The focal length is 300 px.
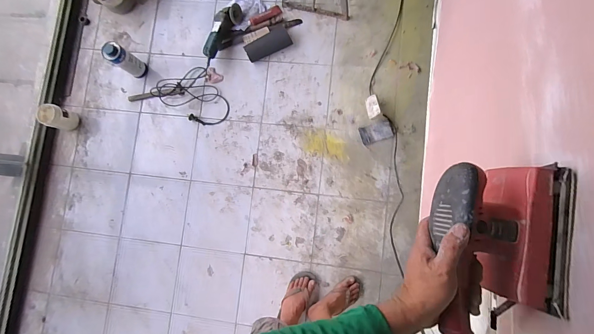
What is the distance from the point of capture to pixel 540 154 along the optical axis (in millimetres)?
431

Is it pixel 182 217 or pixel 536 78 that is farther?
pixel 182 217

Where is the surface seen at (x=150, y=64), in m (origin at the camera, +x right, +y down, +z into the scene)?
(-0.764, -0.537, 1.551)

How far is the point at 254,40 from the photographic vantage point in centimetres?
146.4

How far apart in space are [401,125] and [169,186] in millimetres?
1158

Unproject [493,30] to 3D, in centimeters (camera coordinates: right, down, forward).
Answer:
(38.6, -26.8, 58.3)

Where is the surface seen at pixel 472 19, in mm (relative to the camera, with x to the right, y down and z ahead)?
(399, -334, 676)

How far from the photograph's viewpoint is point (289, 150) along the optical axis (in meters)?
1.410

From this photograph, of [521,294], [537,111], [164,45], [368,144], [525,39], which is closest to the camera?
[521,294]

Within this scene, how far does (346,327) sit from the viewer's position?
1.199 ft

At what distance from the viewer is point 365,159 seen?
4.509 feet

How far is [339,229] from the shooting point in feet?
4.458

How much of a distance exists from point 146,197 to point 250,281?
0.669 metres

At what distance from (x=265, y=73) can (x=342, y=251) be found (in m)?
0.926

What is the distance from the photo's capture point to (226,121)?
1.460 meters

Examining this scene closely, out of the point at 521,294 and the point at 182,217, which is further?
the point at 182,217

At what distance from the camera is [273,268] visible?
1379 millimetres

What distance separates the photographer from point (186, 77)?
1.494 m

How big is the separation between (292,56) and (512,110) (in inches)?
44.54

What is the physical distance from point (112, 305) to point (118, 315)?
60 millimetres

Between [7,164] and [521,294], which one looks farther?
[7,164]

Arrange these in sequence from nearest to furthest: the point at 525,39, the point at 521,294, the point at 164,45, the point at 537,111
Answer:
the point at 521,294 → the point at 537,111 → the point at 525,39 → the point at 164,45

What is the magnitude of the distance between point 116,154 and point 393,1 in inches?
63.30
